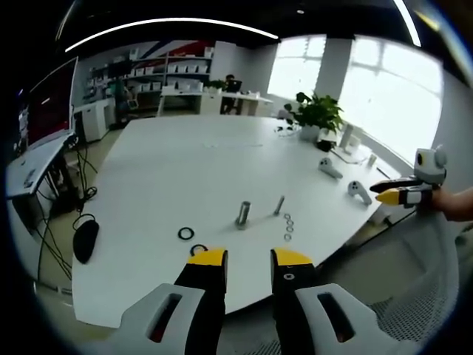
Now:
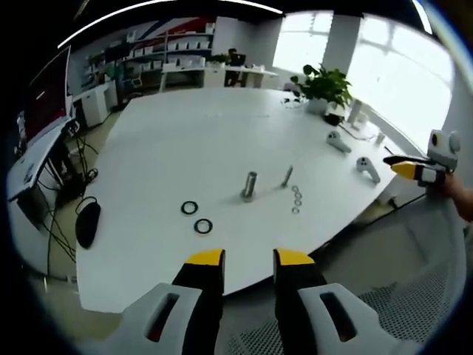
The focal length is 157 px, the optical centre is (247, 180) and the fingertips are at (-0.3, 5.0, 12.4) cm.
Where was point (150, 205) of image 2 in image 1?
[147, 228]
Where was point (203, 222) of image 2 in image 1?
[199, 247]
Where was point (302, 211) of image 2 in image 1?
[294, 237]
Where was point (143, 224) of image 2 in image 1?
[140, 246]
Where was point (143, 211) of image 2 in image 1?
[140, 233]
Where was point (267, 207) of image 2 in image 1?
[260, 234]
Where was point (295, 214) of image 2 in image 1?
[288, 240]
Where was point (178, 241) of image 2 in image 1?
[174, 264]
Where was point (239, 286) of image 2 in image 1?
[237, 306]
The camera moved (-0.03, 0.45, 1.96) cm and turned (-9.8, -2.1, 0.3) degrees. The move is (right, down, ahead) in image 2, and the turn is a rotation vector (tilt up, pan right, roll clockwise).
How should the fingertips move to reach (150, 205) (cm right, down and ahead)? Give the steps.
Same point in image 1: (147, 228)
Lens distortion: too large to triangulate
Depth by eye ≈ 28.5 cm
Right of the camera ≈ -20.5 cm
Down from the camera ≈ 5.2 cm
From the fingertips = (right, down, depth) - fingertips = (-20.5, 5.2, 28.5) - (-0.3, 5.0, 12.4) = (-20.2, 0.2, 16.1) cm
If I closed now, would that point be between the fingertips? no
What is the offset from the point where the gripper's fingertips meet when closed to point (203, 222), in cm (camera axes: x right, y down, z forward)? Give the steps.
Same point in image 1: (199, 247)
Lens distortion: small
Corrected for the turn = (199, 247) rotated by (9.8, 2.1, -0.3) degrees = (208, 217)
Shift in x = 208 - 203 = 5 px, too small to triangulate
Depth by eye ≈ 28.3 cm
Right of the camera ≈ -8.2 cm
Down from the camera ≈ 7.9 cm
From the fingertips = (right, down, depth) - fingertips = (-8.2, 7.9, 28.3) - (-0.3, 5.0, 12.4) = (-7.9, 2.9, 15.9) cm
If I closed now, would that point be between the fingertips? no
